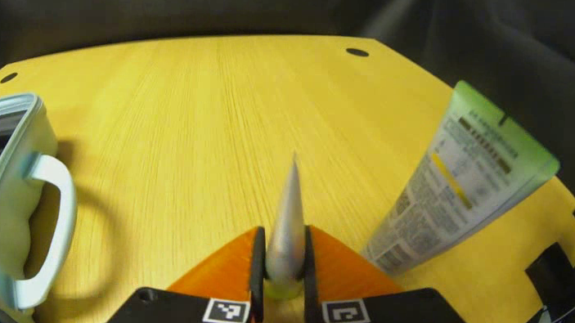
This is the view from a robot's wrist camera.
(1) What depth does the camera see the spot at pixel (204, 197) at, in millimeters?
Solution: 207 mm
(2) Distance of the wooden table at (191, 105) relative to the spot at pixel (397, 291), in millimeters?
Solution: 306 mm
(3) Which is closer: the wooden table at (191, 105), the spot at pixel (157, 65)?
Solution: the wooden table at (191, 105)
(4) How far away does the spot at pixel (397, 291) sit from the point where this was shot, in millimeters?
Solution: 82 mm
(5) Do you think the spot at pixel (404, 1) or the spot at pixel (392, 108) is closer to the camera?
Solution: the spot at pixel (392, 108)
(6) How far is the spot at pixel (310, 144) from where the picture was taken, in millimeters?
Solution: 271 mm
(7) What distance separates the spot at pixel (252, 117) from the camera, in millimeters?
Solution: 298 mm
